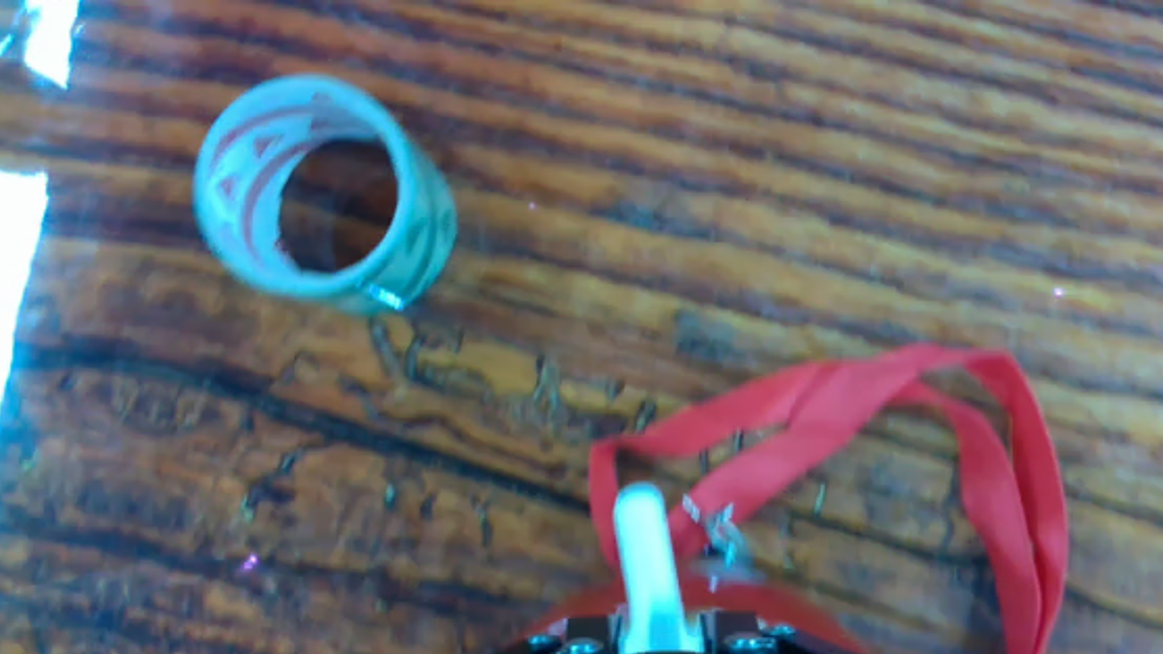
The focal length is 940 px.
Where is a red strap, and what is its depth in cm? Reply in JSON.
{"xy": [817, 398], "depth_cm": 40.9}
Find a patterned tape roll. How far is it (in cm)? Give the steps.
Position in the image: (297, 113)
Edge pixels: (301, 298), (353, 89)
Span in the image = √((353 − 301)² + (298 − 89)²) = 215 px
True span ≈ 8.4 cm
Depth = focal length × true span ÷ span in the image = 940 × 8.4 ÷ 215 = 36.7 cm
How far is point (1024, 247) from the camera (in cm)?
41.9
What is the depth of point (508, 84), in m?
0.431
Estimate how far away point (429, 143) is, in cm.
43.2
